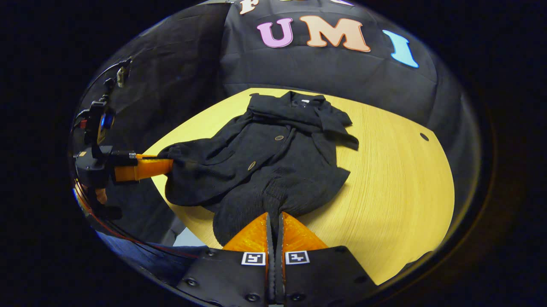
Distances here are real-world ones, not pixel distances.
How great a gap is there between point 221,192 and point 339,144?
0.28 metres

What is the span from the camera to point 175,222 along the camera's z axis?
105.7 cm

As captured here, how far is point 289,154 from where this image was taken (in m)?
0.28

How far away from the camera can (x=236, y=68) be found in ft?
2.82

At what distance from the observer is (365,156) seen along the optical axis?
0.28 m

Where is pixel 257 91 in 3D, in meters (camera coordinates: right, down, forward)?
(-0.069, -0.451, 0.650)

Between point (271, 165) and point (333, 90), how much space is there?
27.31 inches

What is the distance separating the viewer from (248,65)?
2.611ft

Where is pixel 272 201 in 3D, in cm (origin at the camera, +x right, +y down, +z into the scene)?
(0.2, 4.8, 16.5)

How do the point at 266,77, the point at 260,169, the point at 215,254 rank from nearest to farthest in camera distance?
the point at 215,254, the point at 260,169, the point at 266,77

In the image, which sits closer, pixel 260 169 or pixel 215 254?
pixel 215 254

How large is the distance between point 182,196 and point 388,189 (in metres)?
0.40

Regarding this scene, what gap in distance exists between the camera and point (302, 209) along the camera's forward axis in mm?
170

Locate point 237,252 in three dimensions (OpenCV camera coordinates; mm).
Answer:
(-21, 60, 70)

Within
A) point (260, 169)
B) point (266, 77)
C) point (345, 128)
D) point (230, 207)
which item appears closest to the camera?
point (230, 207)

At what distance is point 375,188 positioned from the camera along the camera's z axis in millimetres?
220

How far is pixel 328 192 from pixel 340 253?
0.14 metres

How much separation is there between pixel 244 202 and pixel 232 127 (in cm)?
25.7

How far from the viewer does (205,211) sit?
0.732 feet

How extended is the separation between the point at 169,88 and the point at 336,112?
1.08m

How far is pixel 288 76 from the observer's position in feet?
2.36

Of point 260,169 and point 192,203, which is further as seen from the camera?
point 260,169

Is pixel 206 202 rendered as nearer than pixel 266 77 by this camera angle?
Yes
